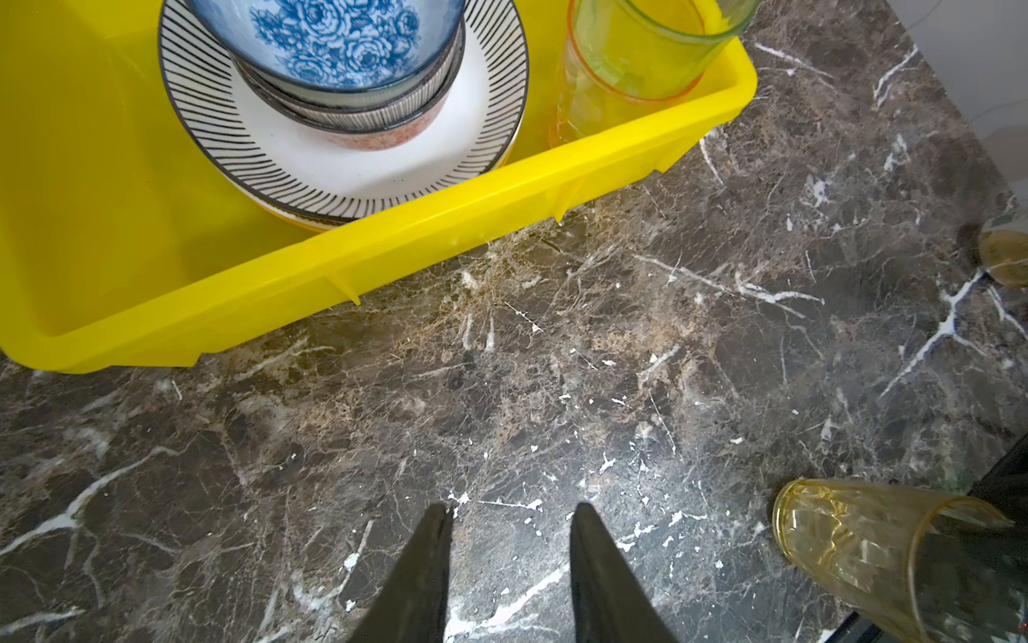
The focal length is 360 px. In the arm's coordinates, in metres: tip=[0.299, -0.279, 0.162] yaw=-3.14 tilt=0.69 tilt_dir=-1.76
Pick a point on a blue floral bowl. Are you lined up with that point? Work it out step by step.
Blue floral bowl: pixel (319, 45)
Where the gripper would land if lowered straight down: (472, 452)
Offset right in the picture: about -0.089 m
Offset up in the picture: about 0.203 m
Picture right, in the arm's axes = (cos(yaw), sin(yaw)) = (cos(-3.14), sin(-3.14)) = (-1.000, -0.002)
Picture up, in the arm's axes = (-sin(yaw), cos(yaw)) = (0.002, -1.000)
Move = offset right * picture right + offset up * picture up = -0.089 * (-1.000, -0.002) + 0.203 * (0.002, -1.000) = (0.089, -0.203) m
New position = tip + move = (0.299, -0.279) + (0.089, -0.203) = (0.388, -0.482) m
Distance to move = sqrt(0.089^2 + (-0.203)^2) = 0.222 m
Lined up (within 0.02 m)? 0.222 >= 0.02, so no
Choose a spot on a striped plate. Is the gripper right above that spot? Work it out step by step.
Striped plate: pixel (323, 184)
Where the gripper would land if lowered straight down: (472, 452)
Offset right in the picture: about -0.094 m
Offset up in the picture: about 0.151 m
Picture right, in the arm's axes = (cos(yaw), sin(yaw)) = (cos(-3.14), sin(-3.14)) = (-1.000, -0.002)
Picture up, in the arm's axes = (-sin(yaw), cos(yaw)) = (0.002, -1.000)
Move = offset right * picture right + offset up * picture up = -0.094 * (-1.000, -0.002) + 0.151 * (0.002, -1.000) = (0.094, -0.151) m
New position = tip + move = (0.299, -0.279) + (0.094, -0.151) = (0.393, -0.430) m
Distance to move = sqrt(0.094^2 + (-0.151)^2) = 0.178 m
Lined up (within 0.02 m)? 0.178 >= 0.02, so no
